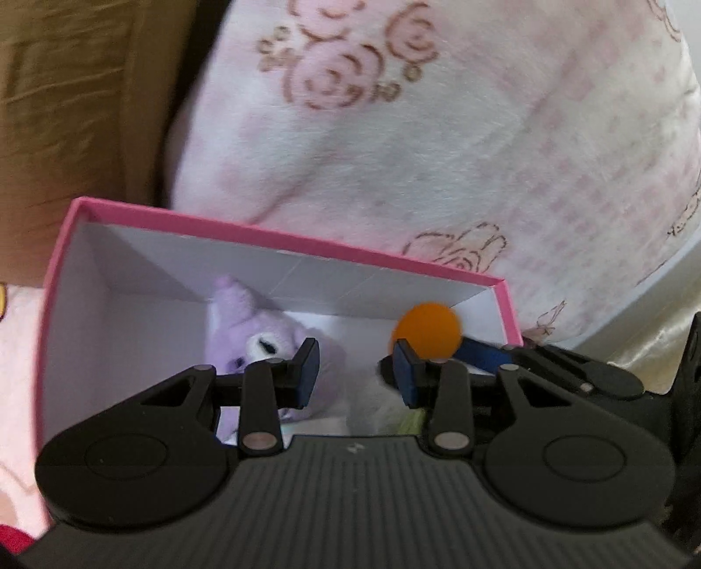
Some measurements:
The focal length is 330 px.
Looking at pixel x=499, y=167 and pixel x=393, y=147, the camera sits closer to pixel x=393, y=147.
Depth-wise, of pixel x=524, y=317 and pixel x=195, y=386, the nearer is pixel x=195, y=386.
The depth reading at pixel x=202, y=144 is 5.6 inches.
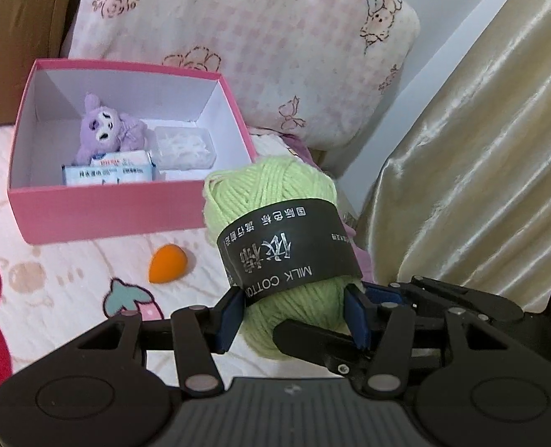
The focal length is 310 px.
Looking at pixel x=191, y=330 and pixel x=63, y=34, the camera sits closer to pixel x=191, y=330.
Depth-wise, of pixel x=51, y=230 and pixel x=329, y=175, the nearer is pixel x=51, y=230.
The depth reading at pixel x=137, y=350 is 2.9 inches.
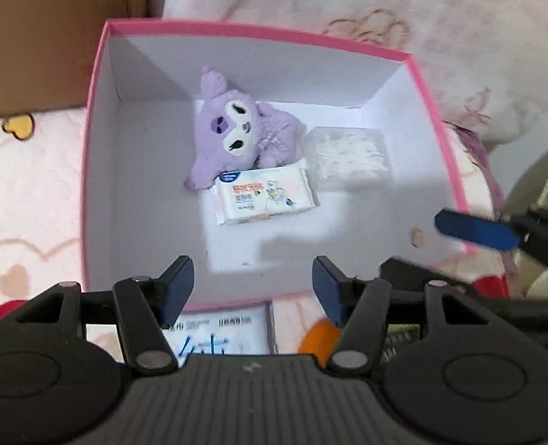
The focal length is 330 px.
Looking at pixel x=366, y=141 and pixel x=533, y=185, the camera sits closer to pixel x=366, y=141.
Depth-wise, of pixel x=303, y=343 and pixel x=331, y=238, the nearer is pixel x=303, y=343.
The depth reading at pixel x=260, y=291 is 11.3 inches.
